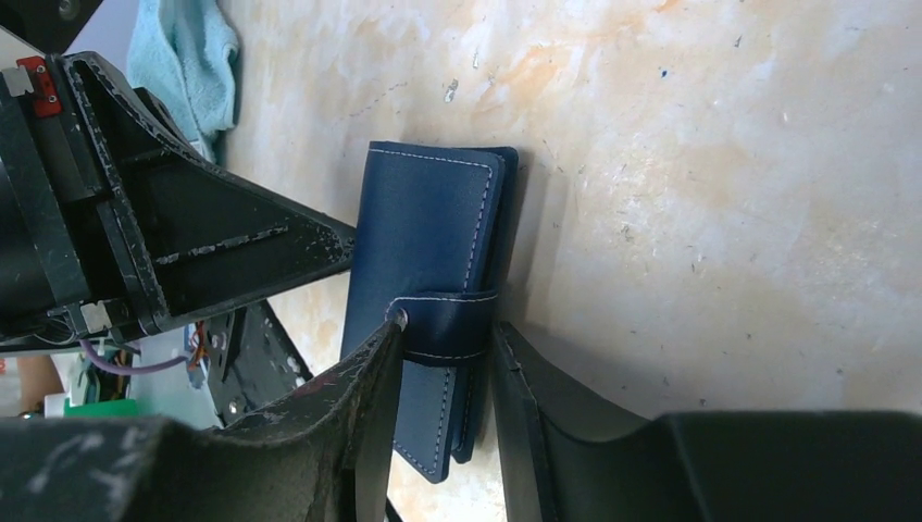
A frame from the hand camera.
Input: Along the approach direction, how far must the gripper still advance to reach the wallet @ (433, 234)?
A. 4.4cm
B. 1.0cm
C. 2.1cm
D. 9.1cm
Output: C.
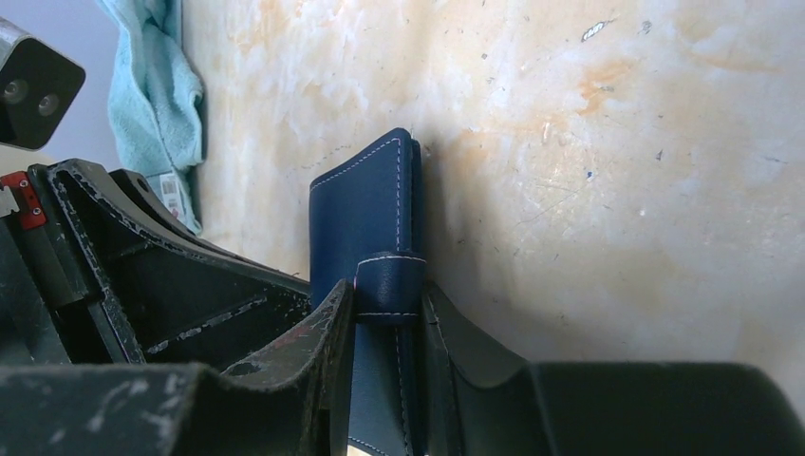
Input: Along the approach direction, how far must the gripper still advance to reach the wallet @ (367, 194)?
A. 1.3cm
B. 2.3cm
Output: B.
